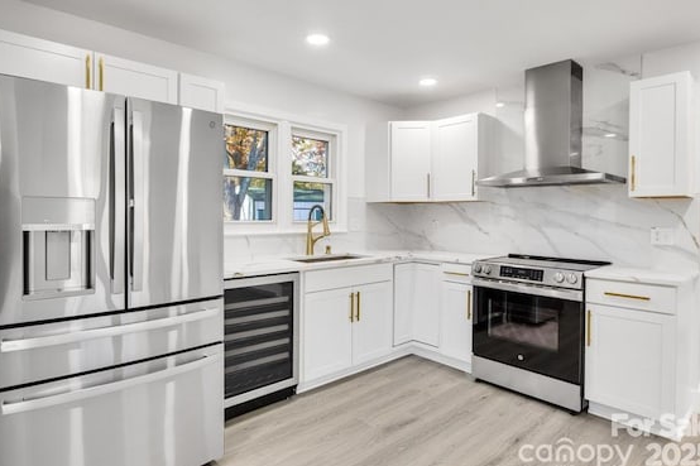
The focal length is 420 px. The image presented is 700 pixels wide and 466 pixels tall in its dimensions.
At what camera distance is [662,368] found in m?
2.56

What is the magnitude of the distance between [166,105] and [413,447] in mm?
2267

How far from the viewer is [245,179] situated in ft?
11.2

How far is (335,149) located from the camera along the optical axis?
4095mm

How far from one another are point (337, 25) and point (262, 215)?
1636mm

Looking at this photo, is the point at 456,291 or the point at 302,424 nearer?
the point at 302,424

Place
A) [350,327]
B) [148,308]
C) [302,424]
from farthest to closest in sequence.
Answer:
[350,327], [302,424], [148,308]

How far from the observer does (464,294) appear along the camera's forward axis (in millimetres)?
3516

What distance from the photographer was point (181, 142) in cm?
200

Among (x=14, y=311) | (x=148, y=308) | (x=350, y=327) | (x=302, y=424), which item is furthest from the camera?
(x=350, y=327)

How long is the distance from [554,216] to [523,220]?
0.27 metres

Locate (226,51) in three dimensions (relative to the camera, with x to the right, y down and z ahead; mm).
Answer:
(-915, -1350, 3022)

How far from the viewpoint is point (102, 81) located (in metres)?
2.20

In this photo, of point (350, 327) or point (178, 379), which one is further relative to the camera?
point (350, 327)

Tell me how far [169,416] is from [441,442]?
1.52 metres

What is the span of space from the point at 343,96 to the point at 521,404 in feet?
10.0

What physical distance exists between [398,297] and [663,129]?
2266 millimetres

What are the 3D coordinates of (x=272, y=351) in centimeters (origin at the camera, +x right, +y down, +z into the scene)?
(-54, 81, 288)

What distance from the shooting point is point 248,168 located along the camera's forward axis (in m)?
3.45

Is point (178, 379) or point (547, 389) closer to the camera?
point (178, 379)

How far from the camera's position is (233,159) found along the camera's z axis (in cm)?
334

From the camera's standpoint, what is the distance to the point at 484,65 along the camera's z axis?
334 cm

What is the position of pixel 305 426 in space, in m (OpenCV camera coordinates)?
(-0.28, 1.20, 2.64)
